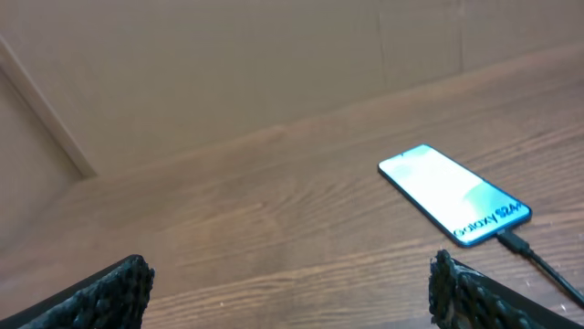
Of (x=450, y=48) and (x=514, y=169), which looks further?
(x=450, y=48)

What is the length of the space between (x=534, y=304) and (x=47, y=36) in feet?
2.417

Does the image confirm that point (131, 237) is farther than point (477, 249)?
Yes

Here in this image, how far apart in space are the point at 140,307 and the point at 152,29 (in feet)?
1.864

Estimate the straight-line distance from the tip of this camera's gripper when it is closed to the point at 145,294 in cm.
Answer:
4.6

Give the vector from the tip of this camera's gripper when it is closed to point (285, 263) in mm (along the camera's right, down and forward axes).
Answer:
(-7, 69, 213)

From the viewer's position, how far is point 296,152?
0.503m

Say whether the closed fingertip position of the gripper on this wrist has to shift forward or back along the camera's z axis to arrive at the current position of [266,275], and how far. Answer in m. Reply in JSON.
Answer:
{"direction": "forward", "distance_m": 0.208}

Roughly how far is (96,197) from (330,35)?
556 mm

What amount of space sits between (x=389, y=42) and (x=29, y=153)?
2.479 ft

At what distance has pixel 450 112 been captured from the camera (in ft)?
1.516

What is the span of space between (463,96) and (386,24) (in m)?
0.186

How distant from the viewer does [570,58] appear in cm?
49.4

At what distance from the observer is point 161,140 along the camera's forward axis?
2.104ft

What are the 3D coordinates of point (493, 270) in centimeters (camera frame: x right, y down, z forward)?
(16.3, 8.5, 23.9)

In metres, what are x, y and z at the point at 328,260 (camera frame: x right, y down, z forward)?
(0.035, 0.095, 0.297)

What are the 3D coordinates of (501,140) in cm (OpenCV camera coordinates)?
(26.3, -3.1, 37.1)

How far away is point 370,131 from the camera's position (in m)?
0.487

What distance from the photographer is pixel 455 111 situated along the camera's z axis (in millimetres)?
460

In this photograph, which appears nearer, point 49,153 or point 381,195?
point 381,195

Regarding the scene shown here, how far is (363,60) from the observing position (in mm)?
565

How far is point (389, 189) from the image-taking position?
355 millimetres

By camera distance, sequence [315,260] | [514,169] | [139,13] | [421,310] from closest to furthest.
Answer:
1. [421,310]
2. [315,260]
3. [514,169]
4. [139,13]

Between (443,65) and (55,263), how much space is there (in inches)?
29.17

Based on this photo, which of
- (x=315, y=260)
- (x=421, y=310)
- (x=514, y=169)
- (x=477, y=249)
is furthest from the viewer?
(x=514, y=169)

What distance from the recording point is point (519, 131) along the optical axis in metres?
0.375

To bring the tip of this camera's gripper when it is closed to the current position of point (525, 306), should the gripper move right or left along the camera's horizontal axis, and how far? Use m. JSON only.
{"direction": "right", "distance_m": 0.050}
